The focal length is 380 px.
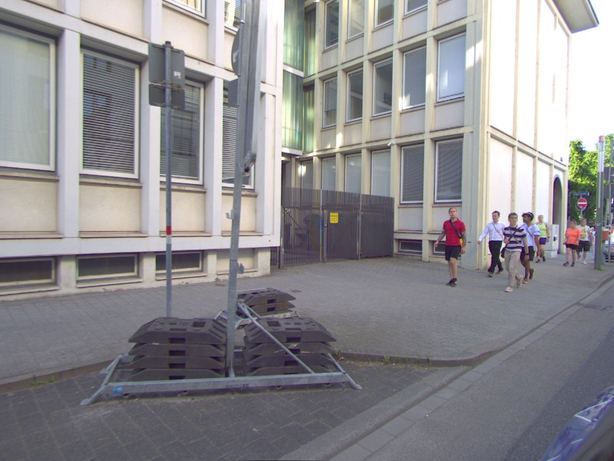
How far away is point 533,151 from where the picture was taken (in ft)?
51.8

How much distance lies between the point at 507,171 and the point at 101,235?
1312cm

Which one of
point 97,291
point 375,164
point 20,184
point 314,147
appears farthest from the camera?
point 314,147

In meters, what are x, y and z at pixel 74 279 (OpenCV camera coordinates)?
(-3.63, 0.73, 5.72)

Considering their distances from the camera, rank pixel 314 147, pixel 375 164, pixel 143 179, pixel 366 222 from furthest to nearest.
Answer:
pixel 314 147 → pixel 375 164 → pixel 366 222 → pixel 143 179

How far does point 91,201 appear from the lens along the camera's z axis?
5961mm

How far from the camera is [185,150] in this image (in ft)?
26.0

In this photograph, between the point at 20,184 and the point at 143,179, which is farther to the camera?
the point at 143,179

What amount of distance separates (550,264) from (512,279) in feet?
19.4

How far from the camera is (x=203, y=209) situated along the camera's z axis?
7460 mm

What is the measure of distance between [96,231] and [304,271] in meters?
4.87

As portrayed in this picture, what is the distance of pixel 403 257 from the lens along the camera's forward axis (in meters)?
13.7

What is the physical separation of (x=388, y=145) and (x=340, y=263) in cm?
569

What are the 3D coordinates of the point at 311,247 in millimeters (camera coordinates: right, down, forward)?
(118, 461, 10723)

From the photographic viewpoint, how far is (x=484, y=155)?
12.0 meters

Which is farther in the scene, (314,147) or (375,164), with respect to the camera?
(314,147)

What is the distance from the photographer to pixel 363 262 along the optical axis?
11606 millimetres

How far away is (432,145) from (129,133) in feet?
32.7

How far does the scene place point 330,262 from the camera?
36.4ft

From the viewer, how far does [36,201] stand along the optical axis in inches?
213

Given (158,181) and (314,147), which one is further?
(314,147)

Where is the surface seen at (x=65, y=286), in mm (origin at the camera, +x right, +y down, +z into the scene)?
(-3722, 830, 5633)

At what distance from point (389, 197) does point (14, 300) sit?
11230 millimetres
